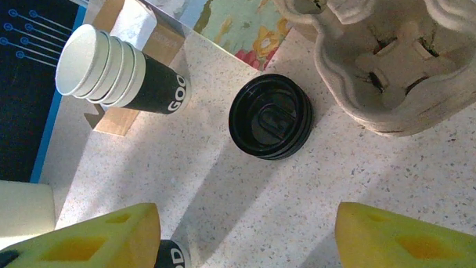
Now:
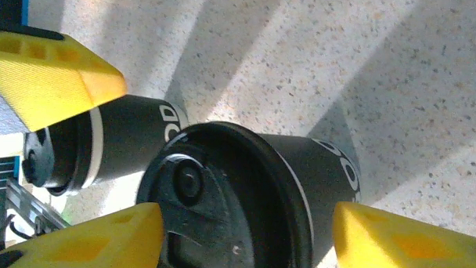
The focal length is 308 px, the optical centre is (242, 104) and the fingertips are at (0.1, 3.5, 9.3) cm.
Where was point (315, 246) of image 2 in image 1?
out of view
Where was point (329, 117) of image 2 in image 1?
out of view
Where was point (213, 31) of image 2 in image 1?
[216, 193]
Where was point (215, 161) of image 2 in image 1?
out of view
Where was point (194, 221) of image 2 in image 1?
out of view
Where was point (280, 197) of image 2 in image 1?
out of view
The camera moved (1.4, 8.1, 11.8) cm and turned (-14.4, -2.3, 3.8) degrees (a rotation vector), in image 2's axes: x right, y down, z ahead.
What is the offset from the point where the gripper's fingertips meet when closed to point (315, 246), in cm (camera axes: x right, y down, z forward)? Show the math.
Same point in image 1: out of view, so can't triangulate
Depth ≈ 11.5 cm
Right of the camera = (x − centre x) × depth ÷ focal length = (315 − 242) × 11.5 ÷ 308 = 2.7 cm
Down from the camera = (y − centre y) × depth ÷ focal length = (246 − 104) × 11.5 ÷ 308 = 5.3 cm
From the fingertips = (right, down, depth) − fingertips = (2.7, 5.3, 11.5) − (0.1, 3.5, 9.3) = (2.6, 1.8, 2.2) cm
Between the fingers? no
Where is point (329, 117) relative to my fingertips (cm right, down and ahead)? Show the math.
Same point in image 1: out of view, so can't triangulate
Depth ≈ 21.0 cm
Right of the camera = (x − centre x) × depth ÷ focal length = (329 − 242) × 21.0 ÷ 308 = 5.9 cm
Down from the camera = (y − centre y) × depth ÷ focal length = (117 − 104) × 21.0 ÷ 308 = 0.9 cm
From the fingertips = (right, down, depth) − fingertips = (5.9, 0.9, 21.0) − (0.1, 3.5, 9.3) = (5.8, -2.6, 11.7) cm
Between the fingers? no
